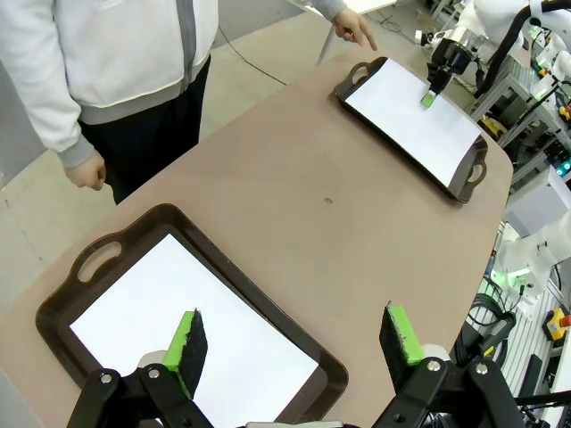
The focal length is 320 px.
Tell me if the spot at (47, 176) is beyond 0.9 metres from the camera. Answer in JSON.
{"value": true}
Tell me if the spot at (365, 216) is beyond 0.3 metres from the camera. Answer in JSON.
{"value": true}
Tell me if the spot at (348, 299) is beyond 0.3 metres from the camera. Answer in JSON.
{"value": true}
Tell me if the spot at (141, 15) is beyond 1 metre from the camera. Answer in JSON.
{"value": false}
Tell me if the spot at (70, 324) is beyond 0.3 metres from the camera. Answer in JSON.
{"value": true}
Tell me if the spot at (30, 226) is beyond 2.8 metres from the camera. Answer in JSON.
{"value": false}
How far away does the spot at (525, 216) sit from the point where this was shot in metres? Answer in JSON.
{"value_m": 1.773}
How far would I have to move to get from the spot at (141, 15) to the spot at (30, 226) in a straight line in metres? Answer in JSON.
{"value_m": 1.336}
